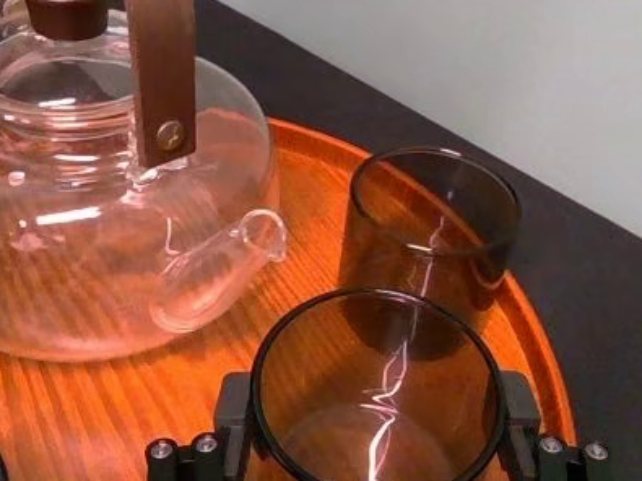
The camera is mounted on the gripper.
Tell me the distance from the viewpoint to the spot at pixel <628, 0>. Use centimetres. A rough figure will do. 31 centimetres
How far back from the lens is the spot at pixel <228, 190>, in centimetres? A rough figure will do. 23 centimetres
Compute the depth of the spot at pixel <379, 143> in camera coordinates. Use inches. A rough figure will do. 15 inches
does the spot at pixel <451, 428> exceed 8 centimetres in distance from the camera yes
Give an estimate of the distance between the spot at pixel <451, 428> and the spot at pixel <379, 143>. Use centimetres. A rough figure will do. 23 centimetres
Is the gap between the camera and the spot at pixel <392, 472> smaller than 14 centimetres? no
